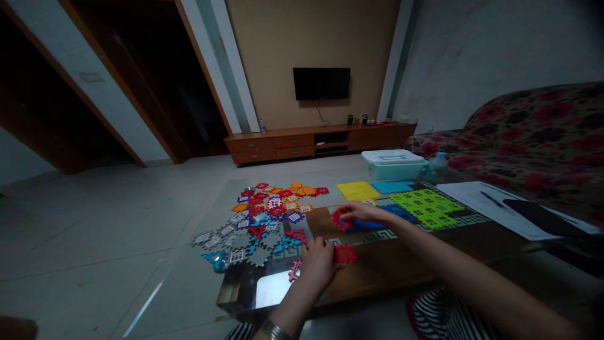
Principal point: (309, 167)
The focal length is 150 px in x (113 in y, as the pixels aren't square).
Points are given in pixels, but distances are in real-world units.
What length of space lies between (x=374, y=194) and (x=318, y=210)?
36.1 cm

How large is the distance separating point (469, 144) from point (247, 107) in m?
2.30

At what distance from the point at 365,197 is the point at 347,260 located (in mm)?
302

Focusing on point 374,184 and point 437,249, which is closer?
point 437,249

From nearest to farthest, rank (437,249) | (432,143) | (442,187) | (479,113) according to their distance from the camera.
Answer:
(437,249)
(442,187)
(432,143)
(479,113)

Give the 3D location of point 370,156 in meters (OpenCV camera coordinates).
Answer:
(0.305, -0.073, 0.752)

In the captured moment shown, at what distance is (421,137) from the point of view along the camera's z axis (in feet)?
4.08

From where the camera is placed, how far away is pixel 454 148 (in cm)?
117.8

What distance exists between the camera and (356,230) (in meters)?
0.45

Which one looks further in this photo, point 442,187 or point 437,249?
point 442,187

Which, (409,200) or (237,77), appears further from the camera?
(237,77)

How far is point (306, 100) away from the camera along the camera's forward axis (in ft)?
6.67

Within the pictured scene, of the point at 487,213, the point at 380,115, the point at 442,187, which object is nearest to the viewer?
the point at 487,213

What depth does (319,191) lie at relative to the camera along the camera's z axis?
661 mm

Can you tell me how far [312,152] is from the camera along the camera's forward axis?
6.840 feet

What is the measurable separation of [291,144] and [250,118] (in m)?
0.69

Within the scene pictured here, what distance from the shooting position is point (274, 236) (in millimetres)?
438

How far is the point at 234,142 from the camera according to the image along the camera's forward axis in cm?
170.3

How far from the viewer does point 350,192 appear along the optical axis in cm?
63.9

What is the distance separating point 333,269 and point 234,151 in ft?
5.89

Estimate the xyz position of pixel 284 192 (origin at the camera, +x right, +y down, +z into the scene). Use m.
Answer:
(-0.110, 0.148, 0.652)

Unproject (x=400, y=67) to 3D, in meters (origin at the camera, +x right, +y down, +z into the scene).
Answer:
(1.220, -1.784, 2.001)

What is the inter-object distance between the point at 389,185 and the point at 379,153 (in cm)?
22.7
